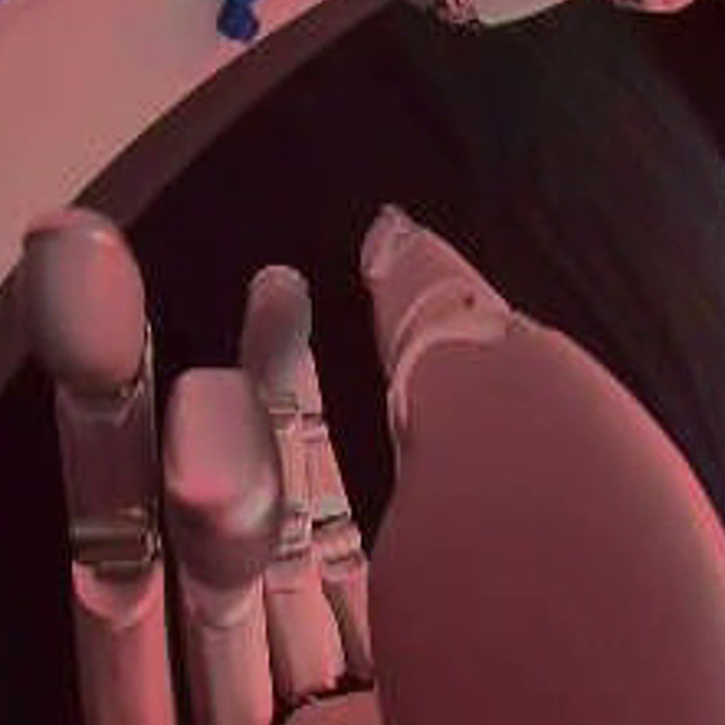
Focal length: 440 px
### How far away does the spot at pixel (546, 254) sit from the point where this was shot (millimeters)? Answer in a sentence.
The range from the camera to the spot at pixel (546, 254) is 1009 millimeters.

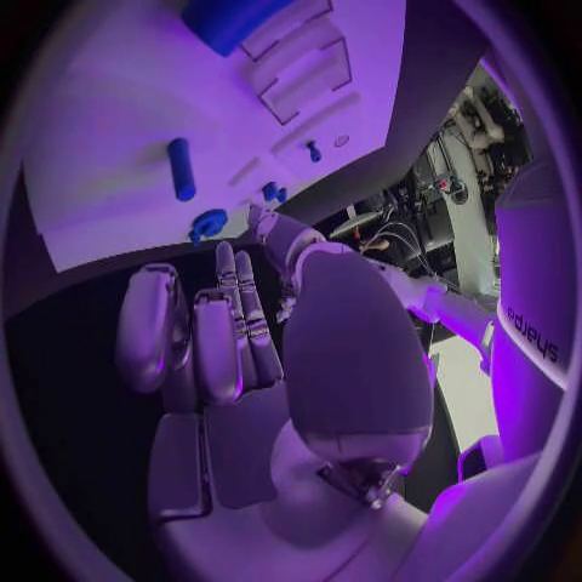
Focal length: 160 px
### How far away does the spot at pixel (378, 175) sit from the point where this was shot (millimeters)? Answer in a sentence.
The range from the camera to the spot at pixel (378, 175) is 388 millimeters.

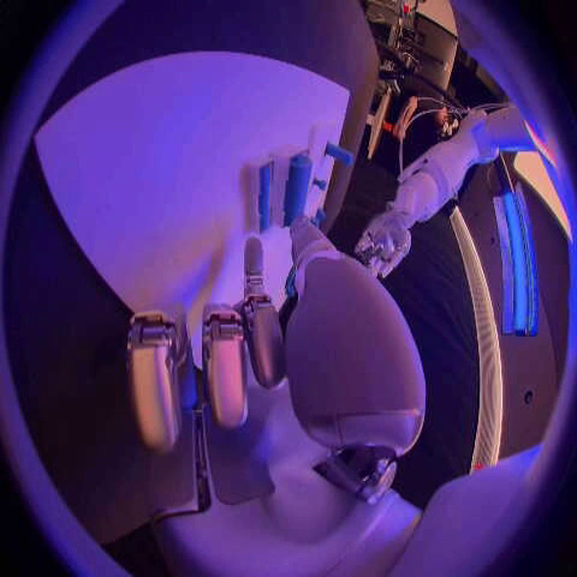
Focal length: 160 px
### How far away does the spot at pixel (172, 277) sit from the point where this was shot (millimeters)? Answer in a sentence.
The range from the camera to the spot at pixel (172, 277) is 96 millimeters.

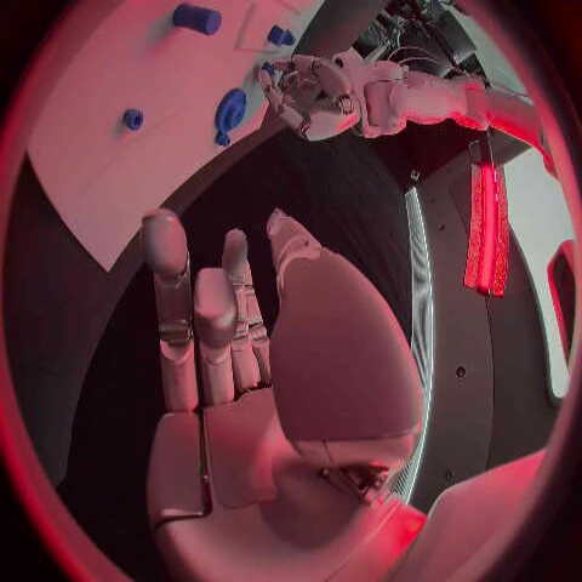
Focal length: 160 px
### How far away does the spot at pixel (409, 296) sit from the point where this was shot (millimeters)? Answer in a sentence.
The range from the camera to the spot at pixel (409, 296) is 1555 millimeters.

